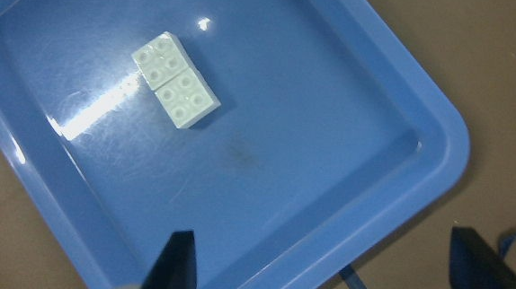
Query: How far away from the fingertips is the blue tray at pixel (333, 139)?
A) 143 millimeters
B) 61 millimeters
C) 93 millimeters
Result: A)
